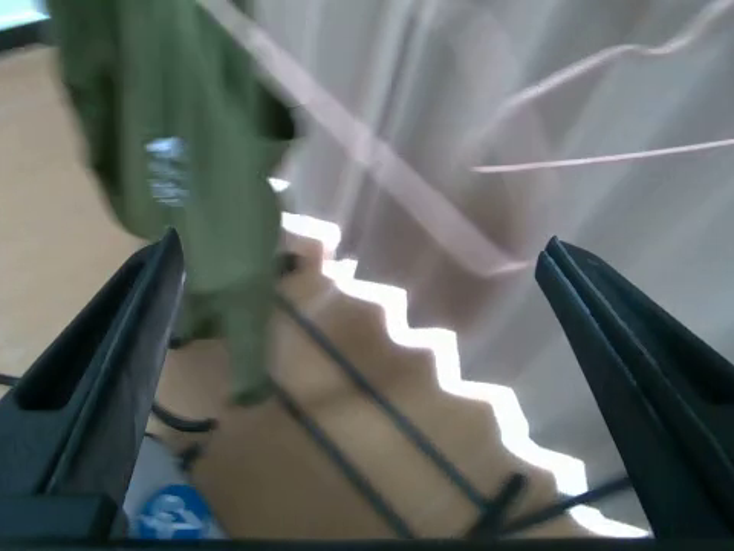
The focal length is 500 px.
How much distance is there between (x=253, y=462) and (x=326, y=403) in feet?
0.595

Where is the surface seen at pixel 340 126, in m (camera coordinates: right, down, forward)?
(-0.050, -0.275, 0.908)

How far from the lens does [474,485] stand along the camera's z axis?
38.31 inches

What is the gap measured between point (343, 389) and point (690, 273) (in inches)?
24.74

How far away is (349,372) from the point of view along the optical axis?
1034mm

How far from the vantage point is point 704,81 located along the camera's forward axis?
20.38 inches

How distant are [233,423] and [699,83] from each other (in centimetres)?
88.2

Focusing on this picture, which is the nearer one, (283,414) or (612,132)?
(612,132)

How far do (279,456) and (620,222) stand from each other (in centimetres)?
70.5

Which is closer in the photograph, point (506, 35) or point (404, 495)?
point (506, 35)

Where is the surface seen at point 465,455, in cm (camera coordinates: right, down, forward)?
(19.3, 35.5, 99.0)

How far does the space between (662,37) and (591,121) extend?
0.377ft

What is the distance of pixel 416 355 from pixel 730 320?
56.2 cm

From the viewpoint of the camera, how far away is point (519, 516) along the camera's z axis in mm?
950

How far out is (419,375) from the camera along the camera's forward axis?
1.053m

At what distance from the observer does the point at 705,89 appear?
52.0 cm

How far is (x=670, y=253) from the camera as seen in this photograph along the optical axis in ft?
2.150

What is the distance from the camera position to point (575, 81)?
0.598 m

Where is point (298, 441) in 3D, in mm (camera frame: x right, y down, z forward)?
(-134, 325, 959)

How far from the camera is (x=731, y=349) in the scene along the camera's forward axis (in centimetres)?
67.2
